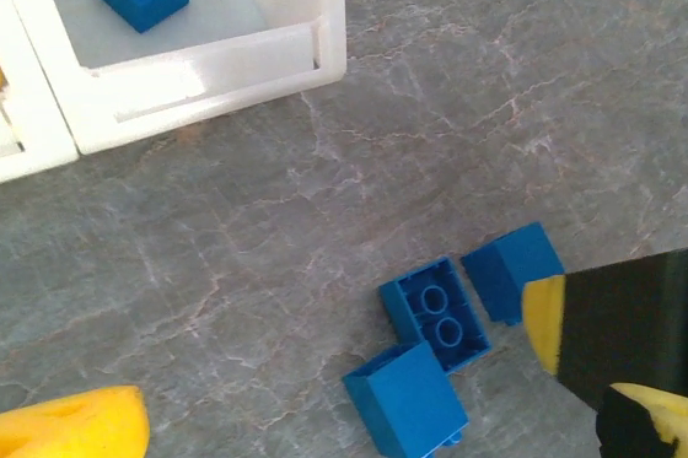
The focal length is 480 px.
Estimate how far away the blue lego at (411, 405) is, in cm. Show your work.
Real size ≈ 4.0 cm
Edge pixels: (368, 428), (450, 385)
Apparent size = √((450 - 368)² + (428 - 385)²) = 93 px
Distance from the camera = focal length × real size / apparent size = 480 × 4.0 / 93 = 20.6 cm
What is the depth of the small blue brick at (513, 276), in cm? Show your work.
Real size ≈ 4.3 cm
Edge pixels: (479, 295), (555, 255)
Apparent size = √((555 - 479)² + (295 - 255)²) = 86 px
Distance from the camera = focal length × real size / apparent size = 480 × 4.3 / 86 = 24.0 cm
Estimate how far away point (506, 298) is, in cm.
23.7
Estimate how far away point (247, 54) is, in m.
0.20
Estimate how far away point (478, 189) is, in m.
0.28
